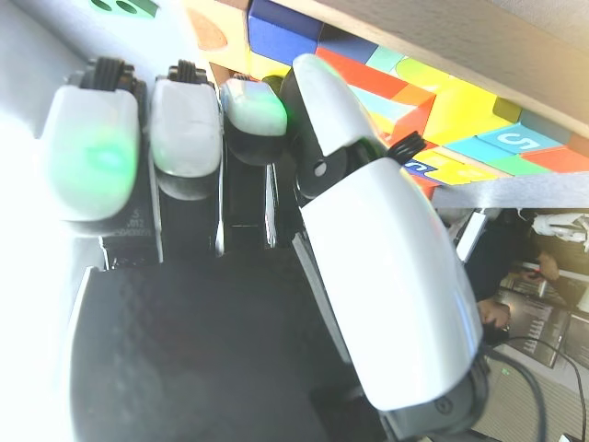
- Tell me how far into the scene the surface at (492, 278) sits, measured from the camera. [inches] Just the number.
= 56.5
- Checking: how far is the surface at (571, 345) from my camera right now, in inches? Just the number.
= 56.3
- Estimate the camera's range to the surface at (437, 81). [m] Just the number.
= 0.175
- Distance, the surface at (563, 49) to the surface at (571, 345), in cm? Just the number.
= 196.5
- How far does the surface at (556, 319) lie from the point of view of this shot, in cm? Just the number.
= 154.3
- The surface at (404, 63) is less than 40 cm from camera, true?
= Yes
